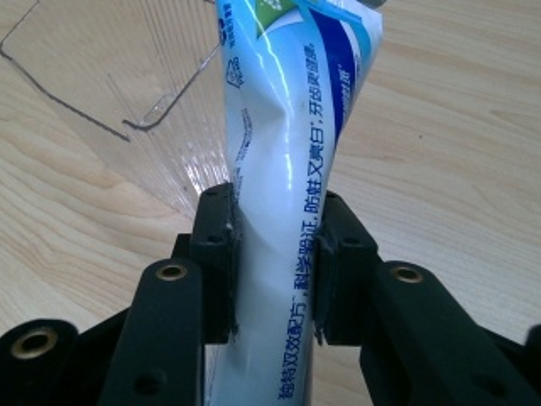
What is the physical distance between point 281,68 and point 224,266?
4.4 cm

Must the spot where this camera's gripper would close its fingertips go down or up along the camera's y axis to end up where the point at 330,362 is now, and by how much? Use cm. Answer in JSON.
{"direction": "down", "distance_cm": 7.8}

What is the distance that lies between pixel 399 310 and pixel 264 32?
0.061 metres

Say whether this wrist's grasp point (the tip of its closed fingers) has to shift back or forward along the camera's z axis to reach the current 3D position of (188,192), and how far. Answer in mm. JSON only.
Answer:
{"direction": "forward", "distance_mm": 83}

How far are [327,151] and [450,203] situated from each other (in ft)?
0.592

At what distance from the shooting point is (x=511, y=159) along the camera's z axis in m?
0.243

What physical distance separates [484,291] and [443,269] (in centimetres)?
2.2

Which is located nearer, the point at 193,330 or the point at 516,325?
the point at 193,330

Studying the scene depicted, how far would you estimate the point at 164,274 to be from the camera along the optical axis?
7.2 centimetres

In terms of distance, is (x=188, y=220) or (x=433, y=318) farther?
(x=188, y=220)

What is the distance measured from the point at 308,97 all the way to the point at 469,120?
221 mm

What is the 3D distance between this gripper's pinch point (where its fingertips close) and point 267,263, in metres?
0.032

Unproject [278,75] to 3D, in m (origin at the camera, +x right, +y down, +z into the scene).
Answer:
(0.001, -0.027, 0.078)

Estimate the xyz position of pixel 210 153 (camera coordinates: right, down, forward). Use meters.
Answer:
(-0.031, -0.026, 0.186)

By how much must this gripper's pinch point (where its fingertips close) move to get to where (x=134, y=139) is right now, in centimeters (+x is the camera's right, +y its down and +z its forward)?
(-5.8, -3.4, 4.2)

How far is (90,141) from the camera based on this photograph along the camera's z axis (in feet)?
0.718

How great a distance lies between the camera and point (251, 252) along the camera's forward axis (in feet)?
0.271

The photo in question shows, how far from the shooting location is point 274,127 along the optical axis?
0.079 meters

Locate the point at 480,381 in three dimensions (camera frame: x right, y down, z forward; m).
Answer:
(0.028, 0.024, 0.052)

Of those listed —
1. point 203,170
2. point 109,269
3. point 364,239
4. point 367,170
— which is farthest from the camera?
point 367,170

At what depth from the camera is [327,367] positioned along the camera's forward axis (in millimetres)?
195

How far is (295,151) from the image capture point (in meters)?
0.079

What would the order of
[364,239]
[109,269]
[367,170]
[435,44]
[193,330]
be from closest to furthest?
[193,330]
[364,239]
[109,269]
[367,170]
[435,44]

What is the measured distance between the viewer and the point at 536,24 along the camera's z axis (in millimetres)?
294

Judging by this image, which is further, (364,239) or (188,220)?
(188,220)

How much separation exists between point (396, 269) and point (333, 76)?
0.139ft

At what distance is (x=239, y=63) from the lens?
81 mm
